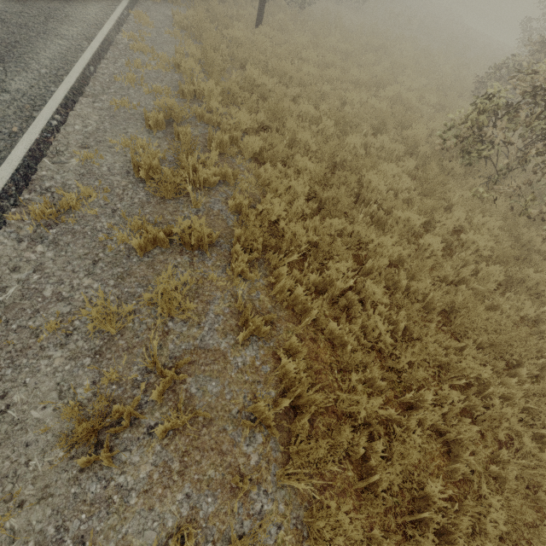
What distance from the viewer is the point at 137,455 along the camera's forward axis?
2523 millimetres

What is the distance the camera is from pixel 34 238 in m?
3.59

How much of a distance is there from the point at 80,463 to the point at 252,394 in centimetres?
162

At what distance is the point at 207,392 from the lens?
2.97m

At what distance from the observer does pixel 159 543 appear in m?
2.23

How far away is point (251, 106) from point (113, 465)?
760cm

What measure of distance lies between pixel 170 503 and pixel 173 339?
1510mm

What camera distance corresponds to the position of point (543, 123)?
5484 millimetres

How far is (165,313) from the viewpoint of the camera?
3393mm

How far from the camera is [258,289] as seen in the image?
3.98m

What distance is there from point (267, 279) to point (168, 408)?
2.06 meters

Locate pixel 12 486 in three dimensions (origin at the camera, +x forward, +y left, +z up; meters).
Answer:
(2.23, 2.13, -1.75)

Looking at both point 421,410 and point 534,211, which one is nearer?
point 421,410

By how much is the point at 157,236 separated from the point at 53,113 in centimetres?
365

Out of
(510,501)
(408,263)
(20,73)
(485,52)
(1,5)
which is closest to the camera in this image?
(510,501)

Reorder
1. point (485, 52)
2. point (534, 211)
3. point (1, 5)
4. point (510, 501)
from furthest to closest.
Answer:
point (485, 52), point (1, 5), point (534, 211), point (510, 501)

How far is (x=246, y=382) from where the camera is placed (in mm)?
3139

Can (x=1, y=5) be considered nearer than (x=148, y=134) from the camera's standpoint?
No

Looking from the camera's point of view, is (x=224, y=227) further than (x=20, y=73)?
No

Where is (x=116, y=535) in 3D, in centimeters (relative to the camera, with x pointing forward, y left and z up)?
(220, 126, -212)

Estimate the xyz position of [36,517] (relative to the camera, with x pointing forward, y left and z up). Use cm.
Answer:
(216, 188, -194)

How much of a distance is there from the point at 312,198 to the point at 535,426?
497cm

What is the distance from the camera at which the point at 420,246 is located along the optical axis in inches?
204
